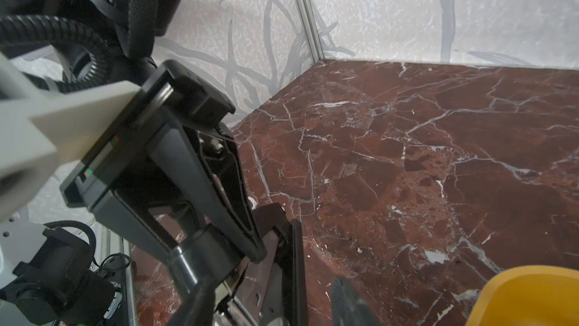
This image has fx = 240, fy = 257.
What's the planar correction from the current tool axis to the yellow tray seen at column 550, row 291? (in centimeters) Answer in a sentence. To line the gripper up with the yellow tray seen at column 550, row 291 in its own frame, it should move 20.4 cm to the right and 7.3 cm down.
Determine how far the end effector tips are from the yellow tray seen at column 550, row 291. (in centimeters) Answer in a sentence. The yellow tray lies roughly 22.1 cm from the fingertips.
